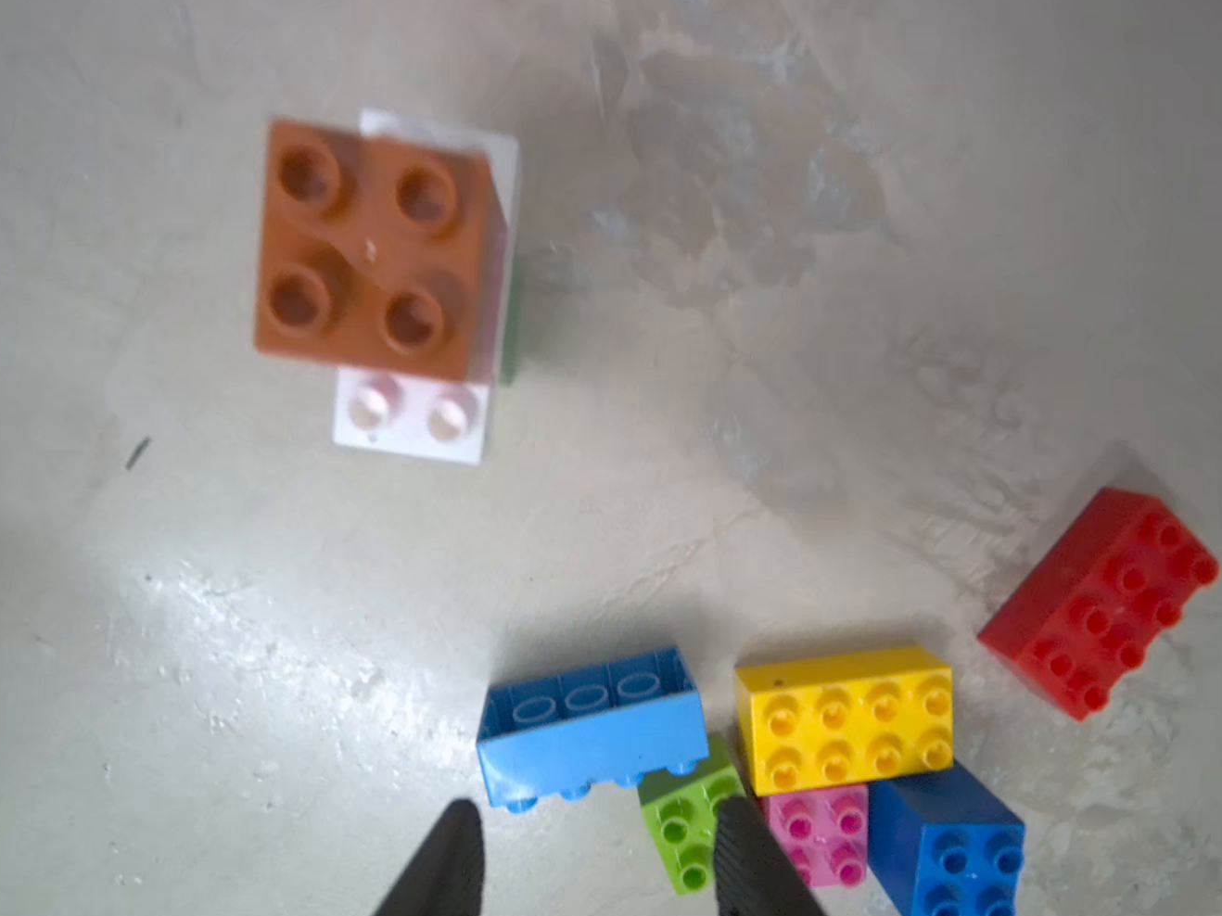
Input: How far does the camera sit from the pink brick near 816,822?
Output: Roughly 19.8 centimeters
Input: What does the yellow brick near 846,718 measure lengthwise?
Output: Roughly 6.6 centimeters
